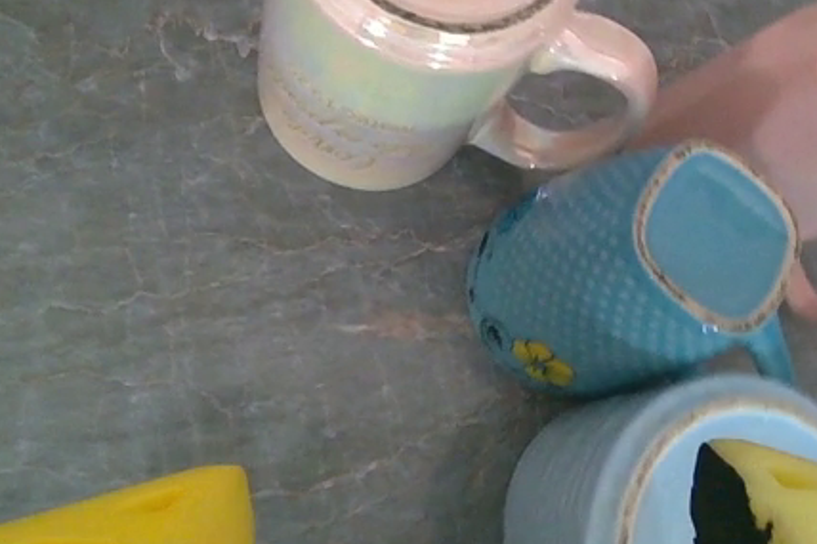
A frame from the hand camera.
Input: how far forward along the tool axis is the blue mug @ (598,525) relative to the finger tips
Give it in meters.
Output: Estimated 0.072 meters.
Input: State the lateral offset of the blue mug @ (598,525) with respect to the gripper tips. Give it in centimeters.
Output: Roughly 3.4 centimeters to the right for the blue mug @ (598,525).
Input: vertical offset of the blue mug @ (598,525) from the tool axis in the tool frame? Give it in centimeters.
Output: The up/down move of the end effector in its own frame that lines it up with the blue mug @ (598,525) is 9.0 centimeters down.
